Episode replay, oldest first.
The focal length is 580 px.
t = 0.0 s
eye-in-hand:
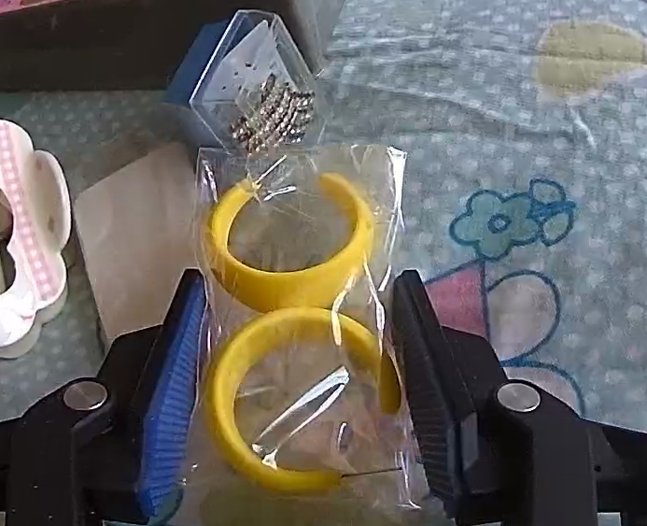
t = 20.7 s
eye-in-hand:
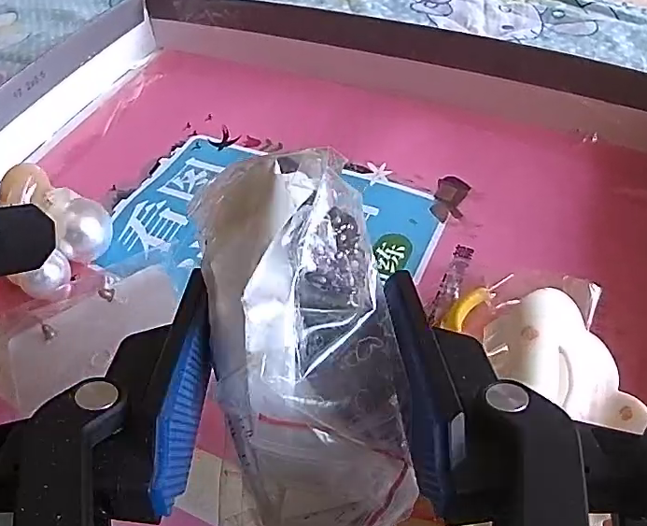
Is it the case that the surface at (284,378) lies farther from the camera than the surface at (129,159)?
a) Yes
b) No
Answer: b) No
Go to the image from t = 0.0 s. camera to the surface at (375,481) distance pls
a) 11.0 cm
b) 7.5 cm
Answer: a) 11.0 cm
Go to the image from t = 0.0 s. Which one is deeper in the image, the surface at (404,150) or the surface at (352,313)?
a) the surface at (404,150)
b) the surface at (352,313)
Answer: a) the surface at (404,150)
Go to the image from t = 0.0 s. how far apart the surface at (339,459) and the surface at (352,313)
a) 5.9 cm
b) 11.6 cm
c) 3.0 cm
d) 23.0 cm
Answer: c) 3.0 cm
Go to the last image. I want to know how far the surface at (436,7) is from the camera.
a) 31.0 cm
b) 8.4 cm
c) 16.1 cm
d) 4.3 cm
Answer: a) 31.0 cm
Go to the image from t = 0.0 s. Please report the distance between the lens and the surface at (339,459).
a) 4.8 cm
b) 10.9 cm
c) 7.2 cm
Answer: b) 10.9 cm
